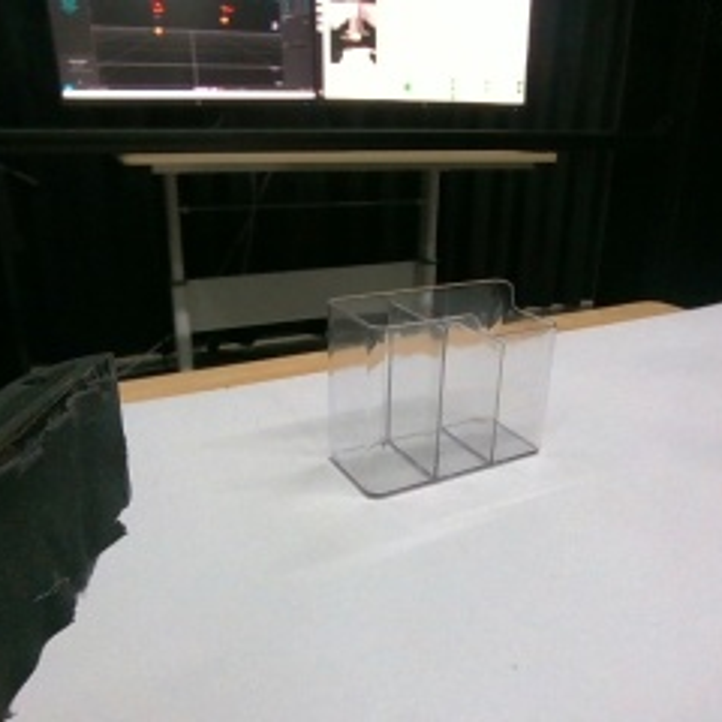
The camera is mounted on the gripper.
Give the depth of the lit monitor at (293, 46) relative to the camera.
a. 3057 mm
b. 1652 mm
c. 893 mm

b

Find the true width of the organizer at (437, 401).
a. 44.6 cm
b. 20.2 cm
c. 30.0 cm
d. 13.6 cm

d

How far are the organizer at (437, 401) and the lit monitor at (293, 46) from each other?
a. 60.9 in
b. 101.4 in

a

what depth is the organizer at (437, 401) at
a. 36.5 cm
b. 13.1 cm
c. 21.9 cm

a

